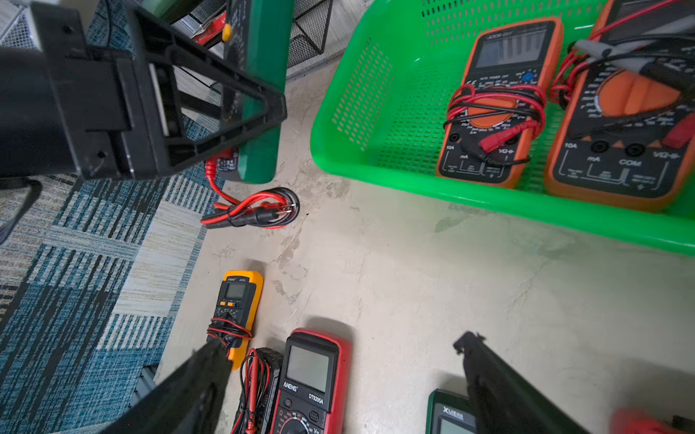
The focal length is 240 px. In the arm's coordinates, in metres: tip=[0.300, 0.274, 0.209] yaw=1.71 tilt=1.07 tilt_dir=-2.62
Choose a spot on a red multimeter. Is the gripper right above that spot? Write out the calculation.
Red multimeter: pixel (310, 405)
Where the gripper would land: (457, 356)
Offset right in the image ≈ -0.159 m
Offset up in the image ≈ -0.046 m
Image right, in the arm's axes = (cos(yaw), sin(yaw)) = (cos(1.71), sin(1.71)) = (-0.139, 0.990)
Image up, in the arm's axes = (-sin(yaw), cos(yaw)) = (-0.990, -0.139)
Move = offset right × image right + offset up × image up = -0.159 × (-0.139, 0.990) + (-0.046) × (-0.990, -0.139) = (0.068, -0.151) m
Target = tip + move = (0.300, 0.274) + (0.068, -0.151) = (0.368, 0.123) m
Length of the move = √(0.068² + (-0.151)²) = 0.166 m
Lined up (within 0.02 m)? 0.166 ≥ 0.02, so no
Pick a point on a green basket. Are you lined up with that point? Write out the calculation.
Green basket: pixel (377, 133)
Where the gripper would land: (457, 356)
Offset right in the image ≈ -0.054 m
Offset up in the image ≈ 0.280 m
Image right, in the arm's axes = (cos(yaw), sin(yaw)) = (cos(1.71), sin(1.71)) = (-0.139, 0.990)
Image up, in the arm's axes = (-sin(yaw), cos(yaw)) = (-0.990, -0.139)
Move = offset right × image right + offset up × image up = -0.054 × (-0.139, 0.990) + 0.280 × (-0.990, -0.139) = (-0.270, -0.092) m
Target = tip + move = (0.300, 0.274) + (-0.270, -0.092) = (0.030, 0.182) m
Length of the move = √((-0.270)² + (-0.092)²) = 0.285 m
Lined up (within 0.02 m)? 0.285 ≥ 0.02, so no
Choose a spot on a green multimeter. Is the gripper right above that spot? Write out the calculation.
Green multimeter: pixel (450, 412)
Where the gripper would land: (457, 356)
Offset right in the image ≈ -0.008 m
Offset up in the image ≈ -0.038 m
Image right, in the arm's axes = (cos(yaw), sin(yaw)) = (cos(1.71), sin(1.71)) = (-0.139, 0.990)
Image up, in the arm's axes = (-sin(yaw), cos(yaw)) = (-0.990, -0.139)
Move = offset right × image right + offset up × image up = -0.008 × (-0.139, 0.990) + (-0.038) × (-0.990, -0.139) = (0.039, -0.003) m
Target = tip + move = (0.300, 0.274) + (0.039, -0.003) = (0.339, 0.271) m
Length of the move = √(0.039² + (-0.003)²) = 0.039 m
Lined up (within 0.02 m)? 0.039 ≥ 0.02, so no
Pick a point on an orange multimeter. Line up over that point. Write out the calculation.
Orange multimeter: pixel (512, 60)
Where the gripper would land: (457, 356)
Offset right in the image ≈ 0.117 m
Offset up in the image ≈ 0.248 m
Image right, in the arm's axes = (cos(yaw), sin(yaw)) = (cos(1.71), sin(1.71)) = (-0.139, 0.990)
Image up, in the arm's axes = (-sin(yaw), cos(yaw)) = (-0.990, -0.139)
Move = offset right × image right + offset up × image up = 0.117 × (-0.139, 0.990) + 0.248 × (-0.990, -0.139) = (-0.262, 0.081) m
Target = tip + move = (0.300, 0.274) + (-0.262, 0.081) = (0.038, 0.355) m
Length of the move = √((-0.262)² + 0.081²) = 0.274 m
Lined up before moving (within 0.02 m)? 0.274 ≥ 0.02, so no
